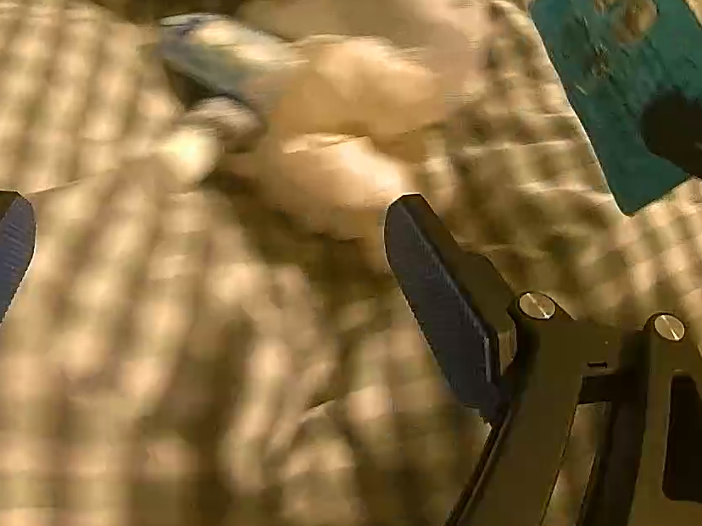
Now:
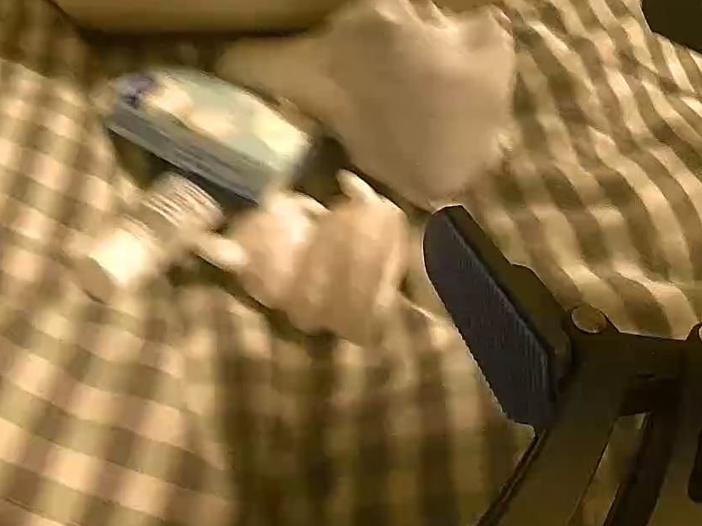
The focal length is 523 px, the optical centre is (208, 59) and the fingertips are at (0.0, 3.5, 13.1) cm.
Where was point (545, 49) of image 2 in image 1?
[509, 21]
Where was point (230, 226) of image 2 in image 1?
[259, 141]
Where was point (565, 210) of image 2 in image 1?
[524, 143]
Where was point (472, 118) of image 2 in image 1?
[455, 61]
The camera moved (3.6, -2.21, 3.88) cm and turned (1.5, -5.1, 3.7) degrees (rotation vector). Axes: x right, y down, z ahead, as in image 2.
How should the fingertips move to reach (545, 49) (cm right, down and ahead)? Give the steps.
Same point in image 1: (509, 21)
Lens distortion: too large to triangulate
Depth by eye ≈ 20.1 cm
Right of the camera ≈ 15.3 cm
Down from the camera ≈ -0.5 cm
Offset = (right, down, depth) − fingertips = (15.3, -0.5, 20.1) − (0.0, 3.5, 13.1) = (15.3, -4.0, 7.0) cm
Between the fingers? no
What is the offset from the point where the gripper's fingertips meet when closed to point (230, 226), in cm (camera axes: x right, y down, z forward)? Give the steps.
Same point in image 1: (259, 141)
Lens distortion: small
Corrected for the turn = (259, 141) rotated by (-1.5, 5.1, -3.7) degrees = (313, 151)
Parallax in x = 313 − 230 = 83 px
Pixels from centre = 313 − 208 = 105 px
Depth = (focal length × move right − pixels from centre × move ahead) / parallax = (523 × 3.6 − 105 × 3.88) / 83 = (1882.8 − 407.4) / 83 = 1475.4 / 83 = 17.8 cm
Right of the camera ≈ 0.8 cm
Down from the camera ≈ 5.9 cm
Offset = (right, down, depth) − fingertips = (0.8, 5.9, 17.8) − (0.0, 3.5, 13.1) = (0.8, 2.4, 4.7) cm
Between the fingers? no
